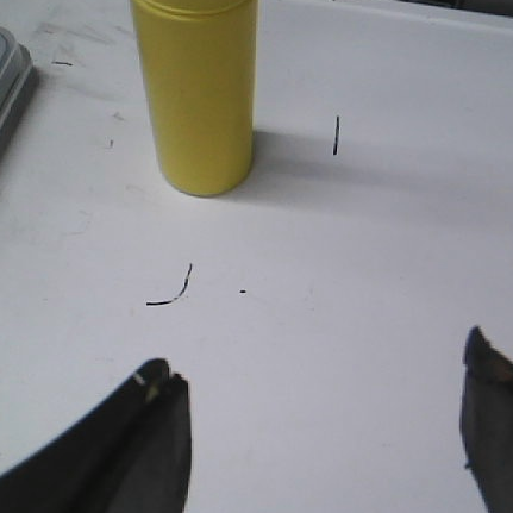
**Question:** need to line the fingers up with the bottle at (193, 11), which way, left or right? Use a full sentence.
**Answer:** Aligning the TCP with the bottle at (193, 11) requires a shift to the left.

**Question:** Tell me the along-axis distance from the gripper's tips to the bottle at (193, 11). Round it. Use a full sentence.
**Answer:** The axial distance from the jaws to the bottle at (193, 11) is 19 cm.

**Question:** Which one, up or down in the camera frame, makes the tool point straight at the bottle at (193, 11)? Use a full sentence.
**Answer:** From the wrist cam's viewpoint, getting the tool on the bottle at (193, 11) means going up.

